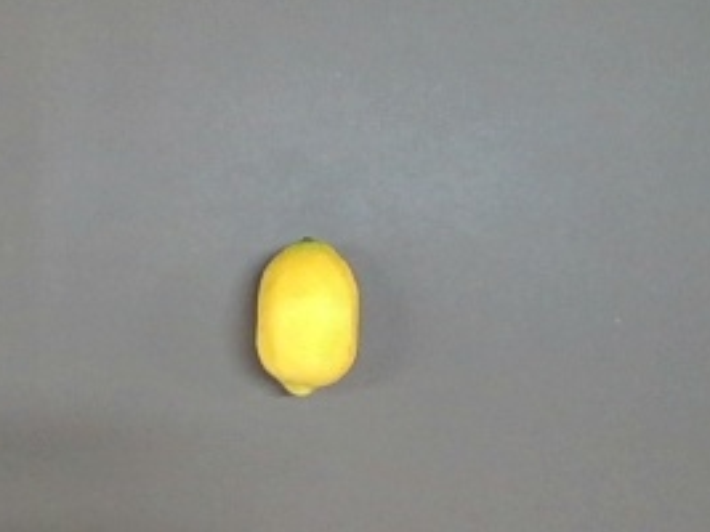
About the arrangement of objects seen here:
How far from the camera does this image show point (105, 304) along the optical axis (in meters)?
0.63

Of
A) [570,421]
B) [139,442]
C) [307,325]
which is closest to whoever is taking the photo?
[307,325]

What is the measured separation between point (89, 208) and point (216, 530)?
21.7 centimetres

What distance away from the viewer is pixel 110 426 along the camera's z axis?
62.6 centimetres

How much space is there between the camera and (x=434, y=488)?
658mm

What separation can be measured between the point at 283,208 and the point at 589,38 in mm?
215

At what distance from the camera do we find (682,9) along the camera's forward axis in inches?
26.87

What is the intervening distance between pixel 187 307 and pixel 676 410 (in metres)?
0.32

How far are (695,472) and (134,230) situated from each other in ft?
1.27

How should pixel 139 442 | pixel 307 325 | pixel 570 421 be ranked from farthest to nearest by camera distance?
pixel 570 421 → pixel 139 442 → pixel 307 325

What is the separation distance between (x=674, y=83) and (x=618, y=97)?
0.117ft

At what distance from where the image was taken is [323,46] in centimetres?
64.8

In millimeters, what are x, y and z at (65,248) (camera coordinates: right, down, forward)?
(-179, -11, 623)

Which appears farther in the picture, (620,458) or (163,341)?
(620,458)

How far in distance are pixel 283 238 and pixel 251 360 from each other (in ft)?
0.26

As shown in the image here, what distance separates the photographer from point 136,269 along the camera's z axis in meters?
0.63

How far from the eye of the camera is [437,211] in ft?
2.16

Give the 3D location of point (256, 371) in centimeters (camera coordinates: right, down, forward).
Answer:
(-6.2, 6.6, 64.1)

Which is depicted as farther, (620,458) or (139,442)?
(620,458)

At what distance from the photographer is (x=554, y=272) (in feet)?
2.20

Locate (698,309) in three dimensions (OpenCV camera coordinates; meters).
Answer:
(0.213, 0.030, 0.684)

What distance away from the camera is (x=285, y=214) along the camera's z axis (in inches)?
25.37

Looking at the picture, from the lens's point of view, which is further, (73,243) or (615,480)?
(615,480)
